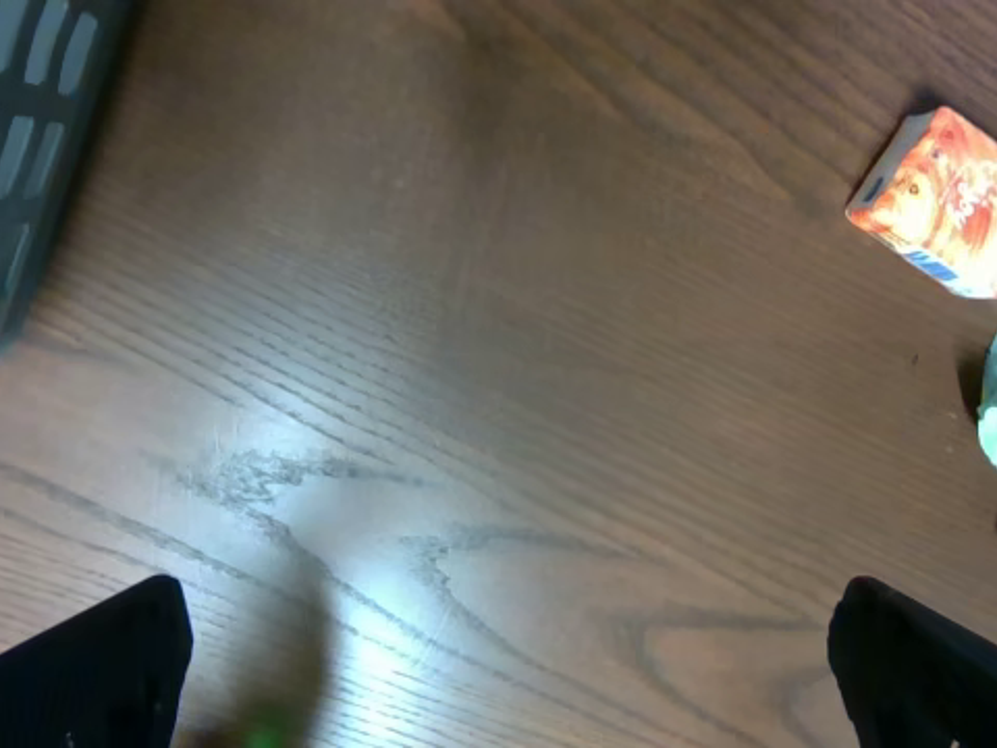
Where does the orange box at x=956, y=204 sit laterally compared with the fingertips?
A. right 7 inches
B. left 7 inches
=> A
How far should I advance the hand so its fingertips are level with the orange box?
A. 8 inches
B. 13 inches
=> A
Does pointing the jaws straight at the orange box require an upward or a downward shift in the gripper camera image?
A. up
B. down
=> A
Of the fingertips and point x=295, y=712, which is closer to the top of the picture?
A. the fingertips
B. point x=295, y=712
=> A
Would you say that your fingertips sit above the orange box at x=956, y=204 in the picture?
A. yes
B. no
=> B
